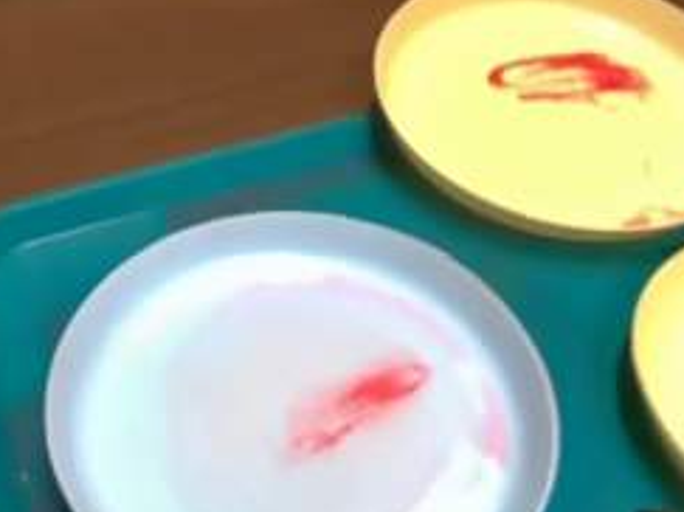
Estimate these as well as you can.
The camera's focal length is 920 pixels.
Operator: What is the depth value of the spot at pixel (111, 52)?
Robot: approx. 52.5 centimeters
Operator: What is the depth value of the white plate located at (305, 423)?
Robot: approx. 35.1 centimeters
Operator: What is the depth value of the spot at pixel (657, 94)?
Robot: approx. 50.1 centimeters
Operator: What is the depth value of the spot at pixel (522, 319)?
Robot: approx. 40.2 centimeters
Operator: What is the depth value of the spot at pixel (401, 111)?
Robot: approx. 46.3 centimeters
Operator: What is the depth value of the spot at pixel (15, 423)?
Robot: approx. 34.2 centimeters
